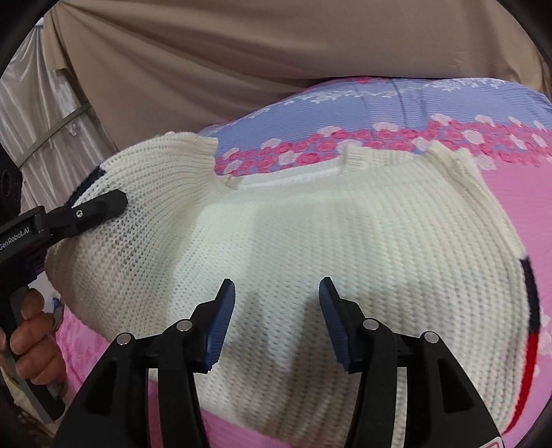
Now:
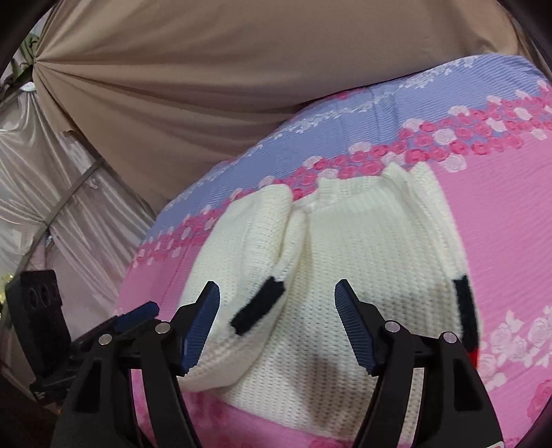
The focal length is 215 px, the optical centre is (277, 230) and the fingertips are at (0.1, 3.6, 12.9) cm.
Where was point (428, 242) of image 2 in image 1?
[489, 220]
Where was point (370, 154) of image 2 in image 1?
[399, 134]
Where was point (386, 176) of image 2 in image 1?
[432, 152]
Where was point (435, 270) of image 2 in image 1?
[501, 248]
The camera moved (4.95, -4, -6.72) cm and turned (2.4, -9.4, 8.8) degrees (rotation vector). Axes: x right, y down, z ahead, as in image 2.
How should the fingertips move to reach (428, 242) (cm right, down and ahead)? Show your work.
In image 1: (489, 220)
Lens distortion: too large to triangulate
Depth ~ 14.7 cm
Right of the camera ~ 12.6 cm
Down from the camera ~ 1.0 cm
Offset = (right, down, depth) - fingertips = (12.6, 1.0, 14.7) - (0.1, 3.6, 12.9) = (12.5, -2.6, 1.8) cm
Would closing now pinch that exact spot? no
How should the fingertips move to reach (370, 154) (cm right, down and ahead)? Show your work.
In image 1: (399, 134)
Lens distortion: too large to triangulate
Depth ~ 28.9 cm
Right of the camera ~ 14.1 cm
Down from the camera ~ -11.6 cm
Offset = (right, down, depth) - fingertips = (14.1, -11.6, 28.9) - (0.1, 3.6, 12.9) = (14.0, -15.2, 16.0) cm
Would closing now pinch that exact spot? no
